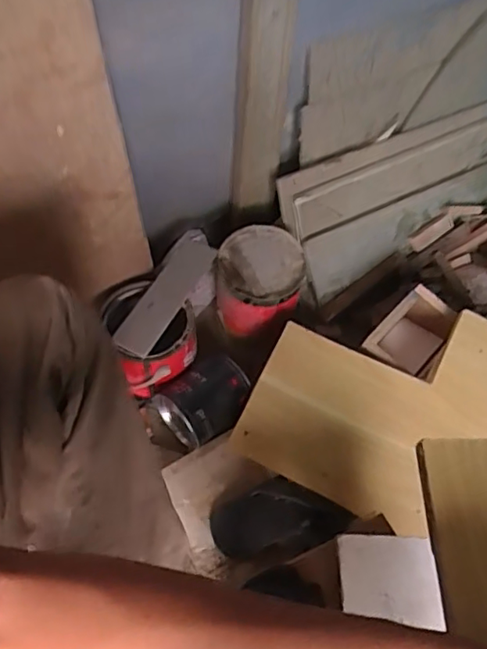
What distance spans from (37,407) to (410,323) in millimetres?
744

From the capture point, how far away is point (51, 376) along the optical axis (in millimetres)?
497

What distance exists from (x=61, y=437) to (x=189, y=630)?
0.259 metres

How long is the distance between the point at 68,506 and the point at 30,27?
1.663ft

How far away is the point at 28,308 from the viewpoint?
503mm

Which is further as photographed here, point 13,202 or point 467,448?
point 13,202

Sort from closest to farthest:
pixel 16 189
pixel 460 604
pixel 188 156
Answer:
pixel 460 604 < pixel 16 189 < pixel 188 156

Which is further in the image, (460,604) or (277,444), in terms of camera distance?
(277,444)

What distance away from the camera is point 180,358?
92.9 cm

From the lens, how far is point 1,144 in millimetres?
708

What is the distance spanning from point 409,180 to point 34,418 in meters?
0.912

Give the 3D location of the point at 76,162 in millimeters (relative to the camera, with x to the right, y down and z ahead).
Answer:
(-224, -216, 798)

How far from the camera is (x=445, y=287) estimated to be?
118.0cm

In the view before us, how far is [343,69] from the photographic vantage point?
1.027 meters

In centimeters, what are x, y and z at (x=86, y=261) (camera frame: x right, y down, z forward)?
(-24.4, -9.7, 91.8)

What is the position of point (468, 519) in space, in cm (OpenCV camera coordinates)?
(15.0, 13.1, 38.1)

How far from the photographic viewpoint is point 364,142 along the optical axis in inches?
43.74

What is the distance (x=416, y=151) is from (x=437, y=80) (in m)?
0.133

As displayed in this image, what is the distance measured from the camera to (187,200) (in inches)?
43.54

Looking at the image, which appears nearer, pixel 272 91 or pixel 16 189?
pixel 16 189

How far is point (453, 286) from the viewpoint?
118.5 centimetres

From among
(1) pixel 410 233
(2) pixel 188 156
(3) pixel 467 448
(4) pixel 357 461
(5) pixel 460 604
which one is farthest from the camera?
(1) pixel 410 233

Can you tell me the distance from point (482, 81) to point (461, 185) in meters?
0.199
